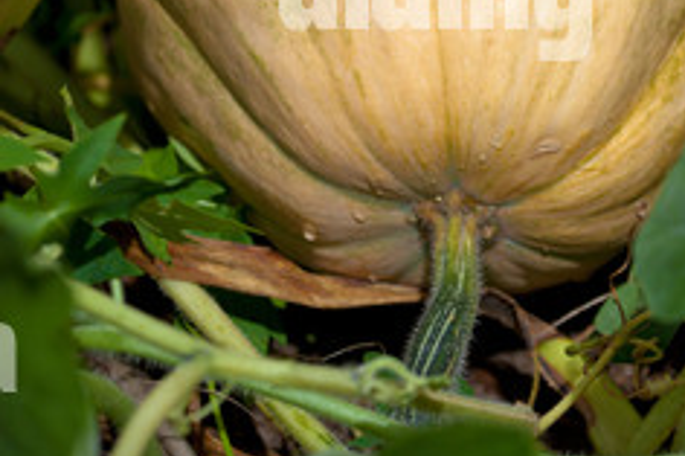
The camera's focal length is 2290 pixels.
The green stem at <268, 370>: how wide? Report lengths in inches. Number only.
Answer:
0.5
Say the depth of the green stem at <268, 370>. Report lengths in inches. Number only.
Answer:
28.7
